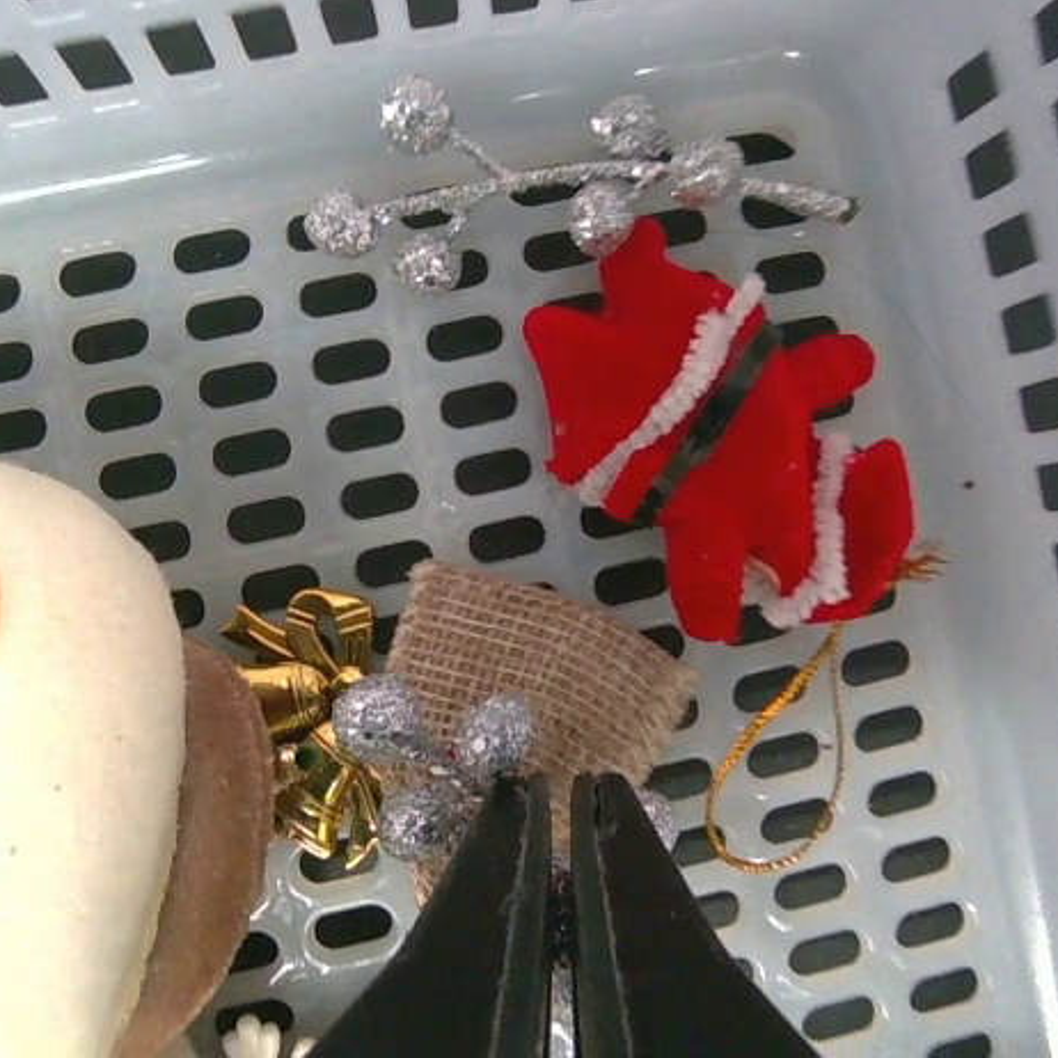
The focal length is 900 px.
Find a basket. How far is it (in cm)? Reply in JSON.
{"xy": [72, 154], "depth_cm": 11.7}
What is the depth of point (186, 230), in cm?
12.3
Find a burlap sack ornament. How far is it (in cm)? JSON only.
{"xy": [479, 635], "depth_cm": 11.6}
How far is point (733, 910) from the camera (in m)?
0.126
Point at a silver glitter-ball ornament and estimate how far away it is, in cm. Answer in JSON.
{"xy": [413, 108], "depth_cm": 11.3}
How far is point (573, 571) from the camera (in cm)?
12.4
